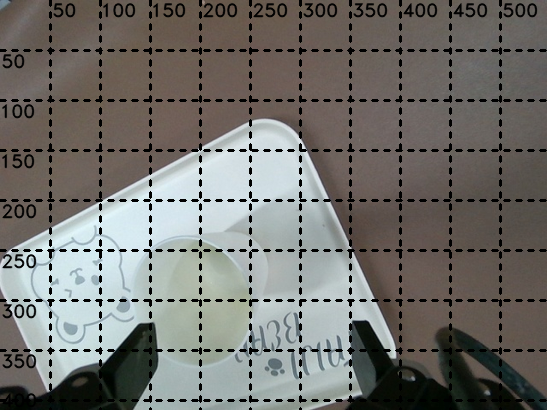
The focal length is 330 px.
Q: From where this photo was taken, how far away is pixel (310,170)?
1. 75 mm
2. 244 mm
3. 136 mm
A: 2
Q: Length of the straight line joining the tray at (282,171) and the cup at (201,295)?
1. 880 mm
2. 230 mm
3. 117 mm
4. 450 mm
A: 3
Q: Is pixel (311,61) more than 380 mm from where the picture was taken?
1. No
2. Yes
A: 1
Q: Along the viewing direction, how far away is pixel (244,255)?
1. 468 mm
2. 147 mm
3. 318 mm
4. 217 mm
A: 4
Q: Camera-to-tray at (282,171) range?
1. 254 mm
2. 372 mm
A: 1
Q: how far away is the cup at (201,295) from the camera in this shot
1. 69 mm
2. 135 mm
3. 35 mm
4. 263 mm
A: 4
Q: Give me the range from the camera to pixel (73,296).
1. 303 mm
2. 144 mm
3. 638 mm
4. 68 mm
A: 1
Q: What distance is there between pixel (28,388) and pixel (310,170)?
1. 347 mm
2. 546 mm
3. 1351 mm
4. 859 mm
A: 1
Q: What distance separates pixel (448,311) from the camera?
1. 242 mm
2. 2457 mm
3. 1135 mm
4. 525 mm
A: 1
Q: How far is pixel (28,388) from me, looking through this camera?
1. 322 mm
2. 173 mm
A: 1
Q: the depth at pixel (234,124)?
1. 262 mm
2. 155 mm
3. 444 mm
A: 1
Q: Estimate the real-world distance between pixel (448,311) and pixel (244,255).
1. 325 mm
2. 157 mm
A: 2
